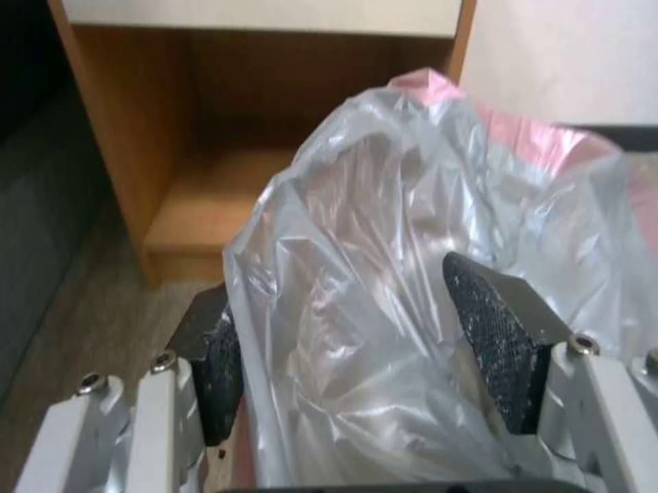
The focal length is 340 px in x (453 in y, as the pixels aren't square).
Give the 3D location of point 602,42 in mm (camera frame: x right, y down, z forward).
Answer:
(547, -313, 659)

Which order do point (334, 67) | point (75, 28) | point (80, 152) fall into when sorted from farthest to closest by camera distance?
point (334, 67), point (80, 152), point (75, 28)

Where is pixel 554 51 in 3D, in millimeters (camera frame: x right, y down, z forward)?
(456, -302, 665)

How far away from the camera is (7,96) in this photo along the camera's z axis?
14.26 inches

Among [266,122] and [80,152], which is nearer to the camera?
[80,152]

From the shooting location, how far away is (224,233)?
1.538 ft

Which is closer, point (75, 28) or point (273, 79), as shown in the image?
point (75, 28)

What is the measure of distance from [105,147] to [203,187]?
0.156 metres

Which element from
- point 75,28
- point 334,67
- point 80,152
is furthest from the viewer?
point 334,67

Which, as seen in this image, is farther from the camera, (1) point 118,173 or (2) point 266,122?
(2) point 266,122

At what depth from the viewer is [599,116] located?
738 mm

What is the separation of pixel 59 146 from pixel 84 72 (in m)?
0.184

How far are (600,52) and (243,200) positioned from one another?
743 mm

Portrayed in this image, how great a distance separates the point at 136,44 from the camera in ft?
1.371

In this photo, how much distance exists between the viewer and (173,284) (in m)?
0.492

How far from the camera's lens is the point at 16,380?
40.6 cm

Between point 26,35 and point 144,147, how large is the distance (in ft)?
0.469

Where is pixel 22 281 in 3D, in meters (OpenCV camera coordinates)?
(-0.393, 0.030, 0.421)

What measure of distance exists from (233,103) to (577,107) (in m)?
0.739

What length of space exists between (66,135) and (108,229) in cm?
12.3

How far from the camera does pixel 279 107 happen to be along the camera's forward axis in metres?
0.661

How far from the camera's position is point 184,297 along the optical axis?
48.0 centimetres

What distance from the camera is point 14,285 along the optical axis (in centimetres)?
41.0
